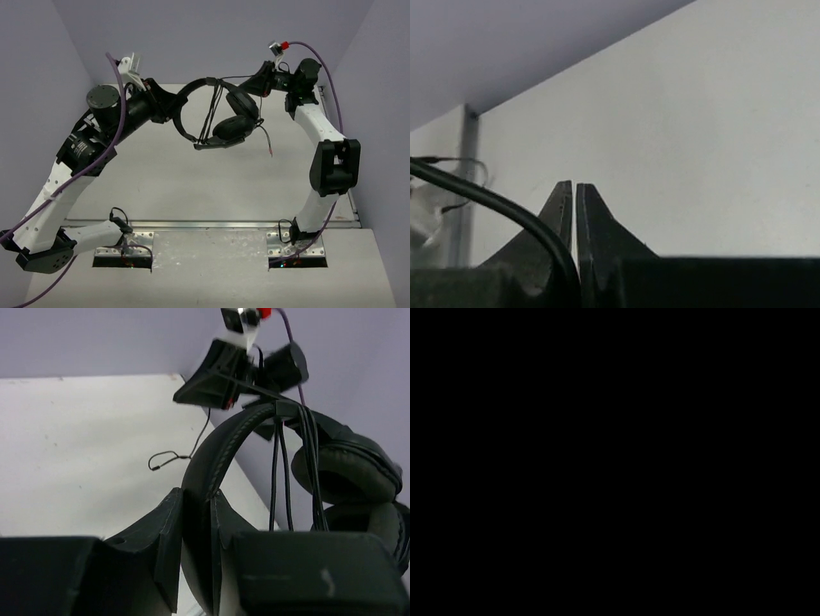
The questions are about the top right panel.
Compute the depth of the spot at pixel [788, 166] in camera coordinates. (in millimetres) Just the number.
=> 518
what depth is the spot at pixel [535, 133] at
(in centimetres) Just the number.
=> 76
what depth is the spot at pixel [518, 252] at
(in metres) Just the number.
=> 0.09
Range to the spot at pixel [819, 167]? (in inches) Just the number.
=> 20
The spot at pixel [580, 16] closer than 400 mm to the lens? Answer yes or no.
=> No
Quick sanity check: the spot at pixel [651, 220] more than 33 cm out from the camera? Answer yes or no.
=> Yes
